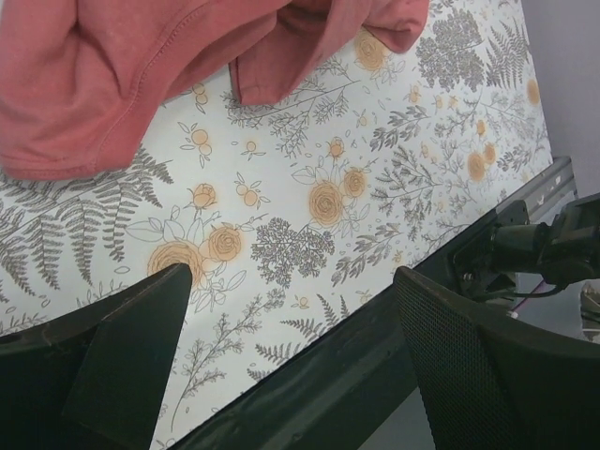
Prompt: Now determine: the spot at pixel [277, 353] or the spot at pixel [134, 332], which is farther from the camera?
Response: The spot at pixel [277, 353]

Prompt: If I'm looking through this camera, how far away is the spot at pixel [304, 340]? Round it.
Response: 32 cm

Prompt: Let me know the depth of the spot at pixel [509, 143]. Round it.
Response: 53 cm

Prompt: How far away does the spot at pixel [379, 107] sit from the point where this was shot? Round it.
Response: 38 cm

Prompt: Which is closer to where the photo was taken from, the spot at pixel [140, 14] or the spot at pixel [142, 252]?
Response: The spot at pixel [140, 14]

